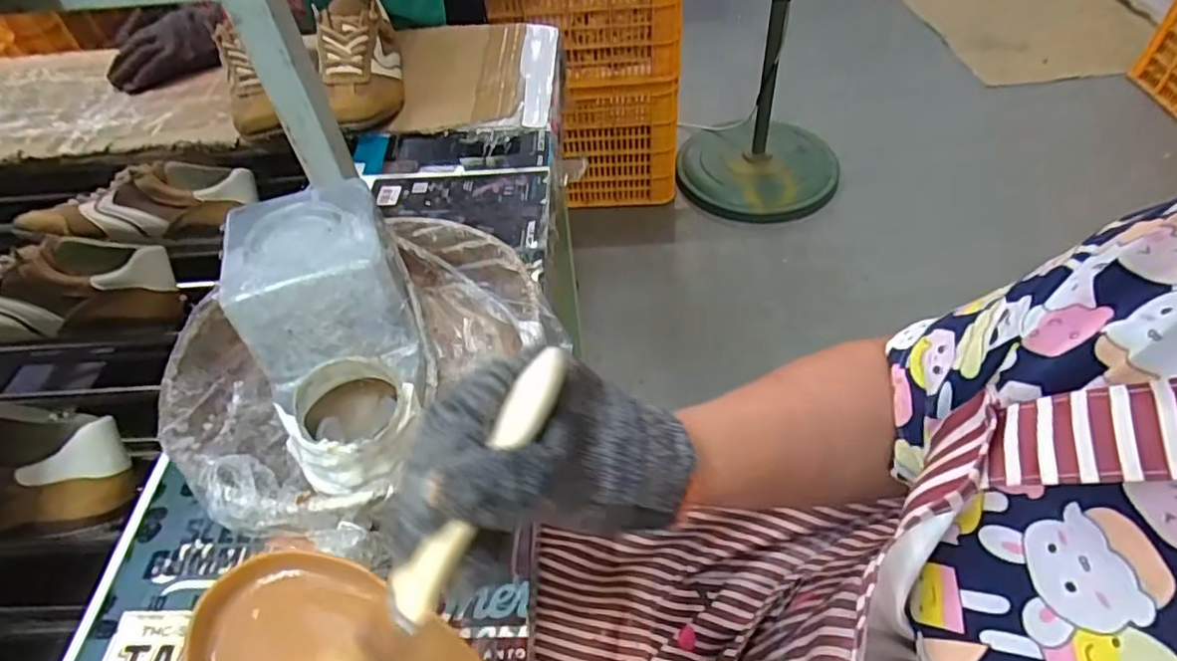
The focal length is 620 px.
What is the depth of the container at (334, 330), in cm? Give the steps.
Edges: (262, 202), (384, 492)
Actual span ≈ 21.2 cm
Span in the image = √((384 - 262)² + (492 - 202)²) = 315 px
Distance = focal length × actual span / span in the image = 620 × 21.2 / 315 = 41.7 cm
